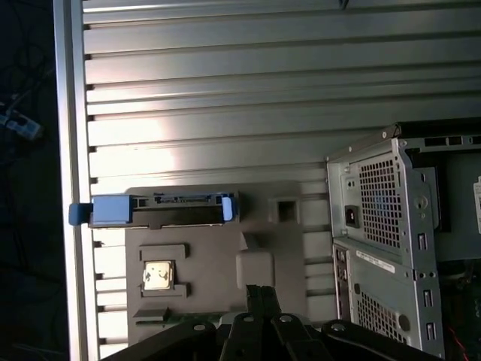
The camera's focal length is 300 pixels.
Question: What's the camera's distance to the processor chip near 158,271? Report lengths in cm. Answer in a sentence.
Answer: In camera coordinates, the processor chip near 158,271 has a depth of 35.3 centimeters.

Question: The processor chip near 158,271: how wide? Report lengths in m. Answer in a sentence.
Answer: The width across the processor chip near 158,271 works out to 0.034 meters.

